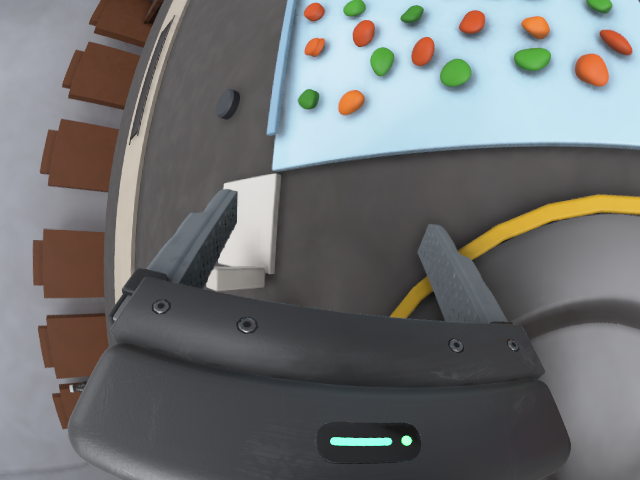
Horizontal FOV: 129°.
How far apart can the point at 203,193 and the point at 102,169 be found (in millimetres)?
1844

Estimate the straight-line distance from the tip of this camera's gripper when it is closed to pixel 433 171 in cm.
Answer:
7.9

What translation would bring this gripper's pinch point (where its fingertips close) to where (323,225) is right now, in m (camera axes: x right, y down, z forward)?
(-0.004, -0.002, 0.078)

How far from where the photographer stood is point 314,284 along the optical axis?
0.23m

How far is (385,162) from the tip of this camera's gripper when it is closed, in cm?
7.6

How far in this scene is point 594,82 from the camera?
90 mm

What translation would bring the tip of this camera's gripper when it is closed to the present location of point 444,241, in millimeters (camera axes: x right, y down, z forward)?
(56, 10, -16)

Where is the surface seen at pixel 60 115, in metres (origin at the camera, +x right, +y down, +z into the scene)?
(-2.035, -0.976, 1.421)

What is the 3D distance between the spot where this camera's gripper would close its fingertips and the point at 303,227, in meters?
0.10

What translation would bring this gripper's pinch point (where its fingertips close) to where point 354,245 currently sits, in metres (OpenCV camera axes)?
(0.018, 0.013, 0.059)

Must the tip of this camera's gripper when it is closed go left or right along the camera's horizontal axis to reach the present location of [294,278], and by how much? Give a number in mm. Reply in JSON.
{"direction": "left", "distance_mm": 30}

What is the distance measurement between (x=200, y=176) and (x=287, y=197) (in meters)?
0.19

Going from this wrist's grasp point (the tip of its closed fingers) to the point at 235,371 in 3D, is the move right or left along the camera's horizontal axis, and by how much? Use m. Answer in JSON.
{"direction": "left", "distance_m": 0.024}

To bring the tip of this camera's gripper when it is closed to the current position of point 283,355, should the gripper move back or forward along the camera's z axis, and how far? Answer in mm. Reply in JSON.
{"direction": "back", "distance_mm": 98}

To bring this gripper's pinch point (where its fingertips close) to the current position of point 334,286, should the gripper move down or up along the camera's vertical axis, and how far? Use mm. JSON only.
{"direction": "down", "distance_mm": 46}

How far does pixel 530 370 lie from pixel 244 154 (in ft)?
1.05

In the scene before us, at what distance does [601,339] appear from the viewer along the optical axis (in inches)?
3.74

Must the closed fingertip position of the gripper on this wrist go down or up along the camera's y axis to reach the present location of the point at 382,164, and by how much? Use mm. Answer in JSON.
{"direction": "up", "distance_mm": 45}

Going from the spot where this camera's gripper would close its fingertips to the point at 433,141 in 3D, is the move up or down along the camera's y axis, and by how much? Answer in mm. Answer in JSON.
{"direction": "up", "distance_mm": 54}

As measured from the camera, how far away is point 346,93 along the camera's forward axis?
0.20m
